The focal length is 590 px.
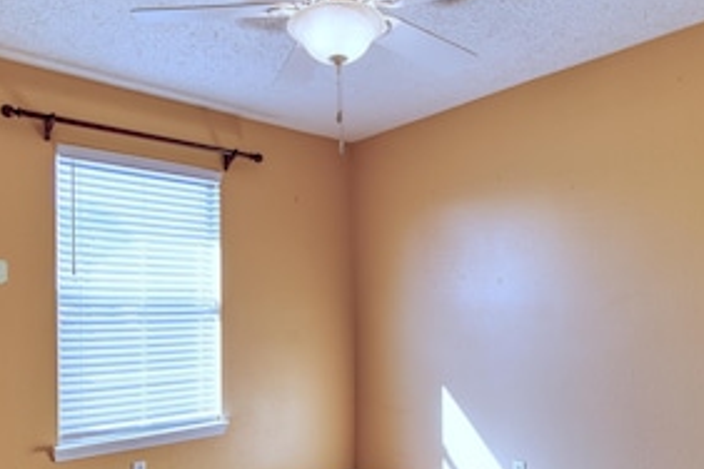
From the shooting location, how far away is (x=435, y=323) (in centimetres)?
368

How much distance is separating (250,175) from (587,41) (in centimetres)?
201

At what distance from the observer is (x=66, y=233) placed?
2984 mm

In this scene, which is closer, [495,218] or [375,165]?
[495,218]

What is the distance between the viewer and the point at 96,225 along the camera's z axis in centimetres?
309

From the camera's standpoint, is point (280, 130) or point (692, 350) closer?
point (692, 350)

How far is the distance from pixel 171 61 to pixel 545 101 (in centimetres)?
193

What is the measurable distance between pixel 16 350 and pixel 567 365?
2.75 metres

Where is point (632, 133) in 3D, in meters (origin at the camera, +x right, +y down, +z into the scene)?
(1.31, -0.44, 2.87)

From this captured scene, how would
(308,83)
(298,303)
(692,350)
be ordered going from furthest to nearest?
(298,303) > (308,83) > (692,350)

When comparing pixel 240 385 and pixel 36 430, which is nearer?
pixel 36 430

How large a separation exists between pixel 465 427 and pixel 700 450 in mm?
1272

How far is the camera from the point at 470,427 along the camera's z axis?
3.40 m

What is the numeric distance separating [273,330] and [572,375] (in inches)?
71.9

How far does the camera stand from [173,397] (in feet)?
10.7

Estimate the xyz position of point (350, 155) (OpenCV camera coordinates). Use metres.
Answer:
(-0.02, -0.53, 4.37)

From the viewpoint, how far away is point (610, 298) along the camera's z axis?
2.85 metres

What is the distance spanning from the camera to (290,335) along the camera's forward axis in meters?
3.84

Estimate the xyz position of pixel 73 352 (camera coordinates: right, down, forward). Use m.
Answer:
(-1.44, 0.63, 2.94)

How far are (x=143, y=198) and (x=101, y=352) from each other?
880mm

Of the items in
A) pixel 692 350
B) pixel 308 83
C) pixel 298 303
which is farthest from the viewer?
pixel 298 303

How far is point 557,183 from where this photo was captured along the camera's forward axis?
314 centimetres

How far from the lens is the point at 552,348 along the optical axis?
3.05 meters
